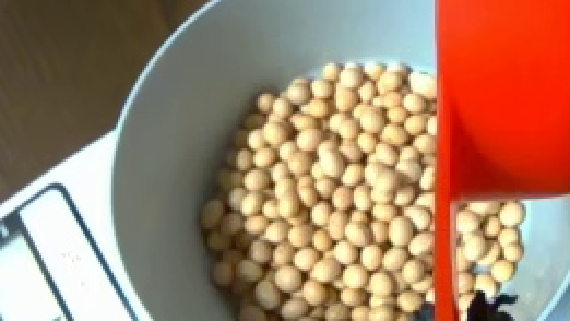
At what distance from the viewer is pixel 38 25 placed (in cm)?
31.4

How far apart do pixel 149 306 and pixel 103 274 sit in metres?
0.08

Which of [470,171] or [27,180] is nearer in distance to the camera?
[470,171]

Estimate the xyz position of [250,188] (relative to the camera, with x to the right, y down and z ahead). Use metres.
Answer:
(-0.009, 0.008, 0.214)

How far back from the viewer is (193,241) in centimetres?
21.0

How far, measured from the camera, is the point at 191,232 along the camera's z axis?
8.27 inches

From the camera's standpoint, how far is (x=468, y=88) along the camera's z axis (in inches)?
3.58

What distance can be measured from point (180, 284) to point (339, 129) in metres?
0.06

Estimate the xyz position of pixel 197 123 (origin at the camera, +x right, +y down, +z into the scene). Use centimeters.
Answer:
(-2.3, -1.1, 21.0)

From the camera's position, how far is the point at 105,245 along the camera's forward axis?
0.817 ft

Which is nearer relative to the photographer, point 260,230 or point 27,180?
point 260,230

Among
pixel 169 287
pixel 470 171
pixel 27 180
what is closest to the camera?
pixel 470 171

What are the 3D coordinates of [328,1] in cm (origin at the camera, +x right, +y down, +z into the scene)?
(1.3, -4.7, 20.7)

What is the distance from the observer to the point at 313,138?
0.22m

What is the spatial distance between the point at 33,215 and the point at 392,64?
0.13 metres

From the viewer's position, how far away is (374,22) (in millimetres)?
212

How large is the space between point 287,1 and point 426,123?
0.180ft

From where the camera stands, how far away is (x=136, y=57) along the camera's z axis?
300 mm

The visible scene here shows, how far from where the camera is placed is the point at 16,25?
0.32 meters

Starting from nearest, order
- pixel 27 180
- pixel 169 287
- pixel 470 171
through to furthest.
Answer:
1. pixel 470 171
2. pixel 169 287
3. pixel 27 180

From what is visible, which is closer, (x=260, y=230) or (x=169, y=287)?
(x=169, y=287)

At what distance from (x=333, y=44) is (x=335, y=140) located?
0.03 m

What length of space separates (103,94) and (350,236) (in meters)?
0.14
